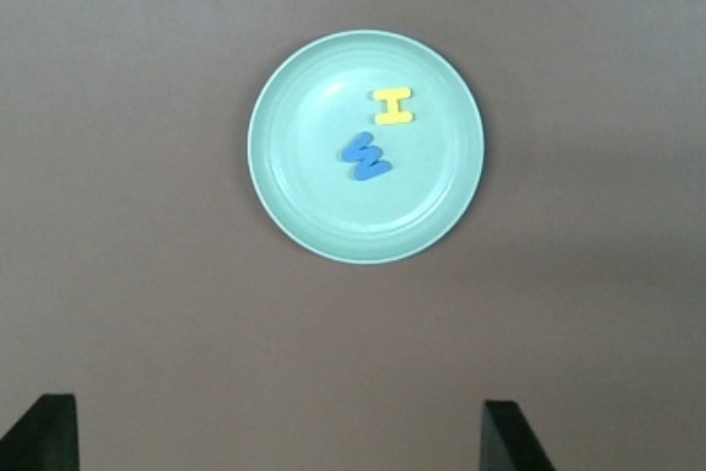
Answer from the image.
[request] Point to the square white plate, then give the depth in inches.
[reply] Not found.
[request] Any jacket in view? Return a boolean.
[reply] False
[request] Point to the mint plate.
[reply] 282,167
